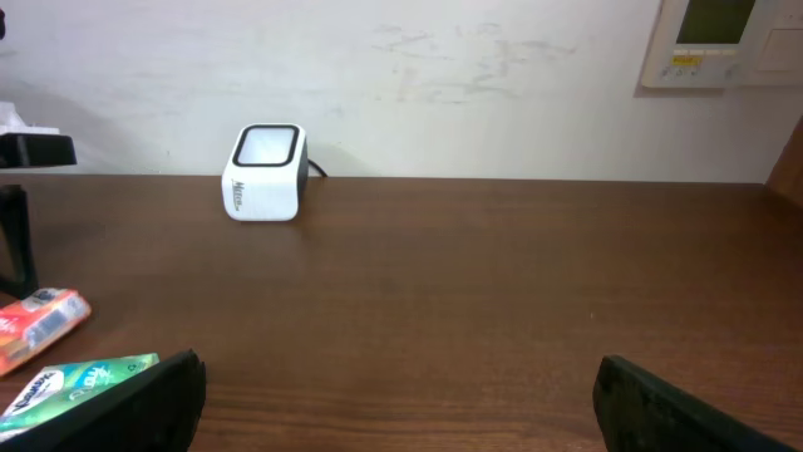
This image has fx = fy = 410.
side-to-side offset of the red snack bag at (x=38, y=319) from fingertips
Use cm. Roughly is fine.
28 centimetres left or so.

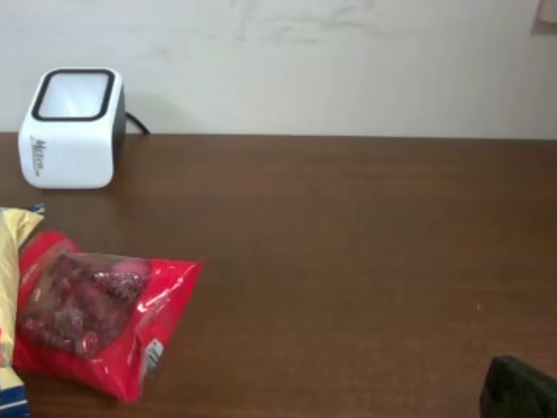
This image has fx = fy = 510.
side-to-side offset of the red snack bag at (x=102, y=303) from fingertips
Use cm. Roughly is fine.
8 centimetres left or so.

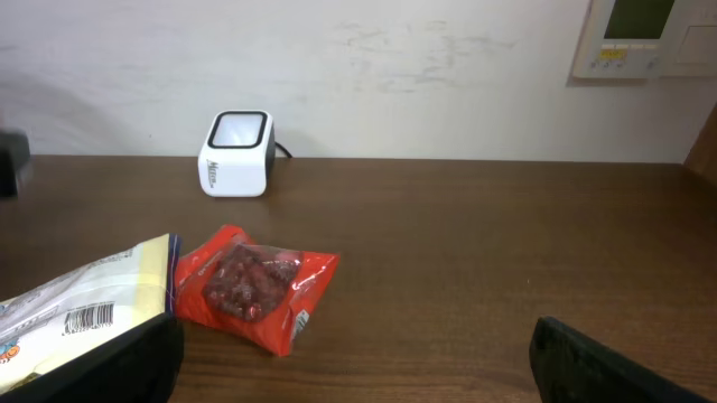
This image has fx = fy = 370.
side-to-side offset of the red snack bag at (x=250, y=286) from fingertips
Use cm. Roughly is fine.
9 centimetres left or so.

